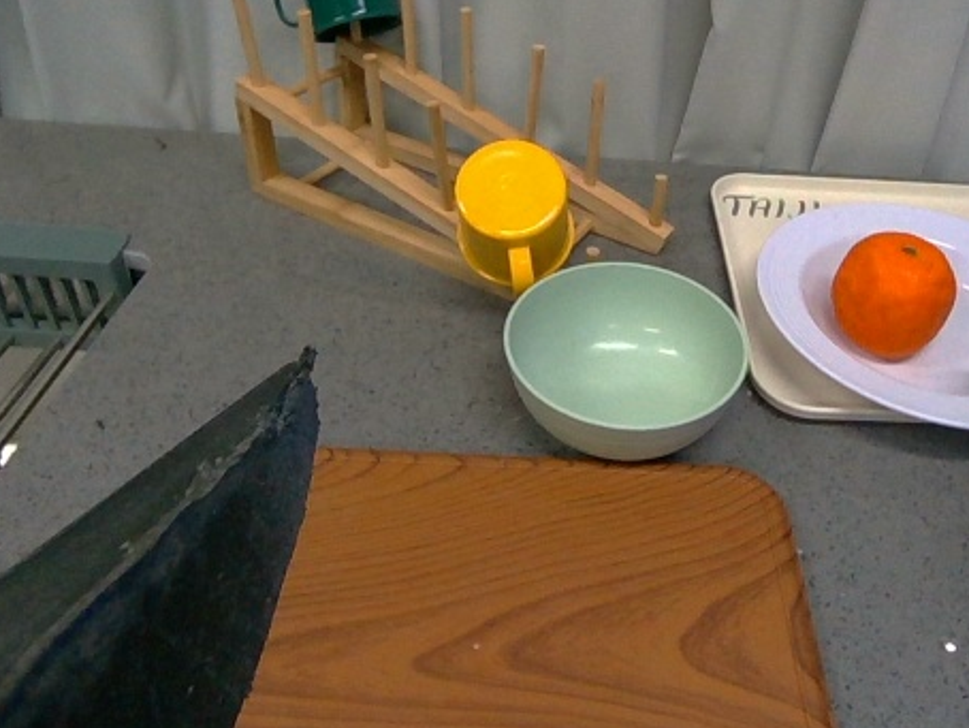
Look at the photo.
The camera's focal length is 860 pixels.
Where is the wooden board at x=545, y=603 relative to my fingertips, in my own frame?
1 inch left, 11 inches down and 7 inches forward.
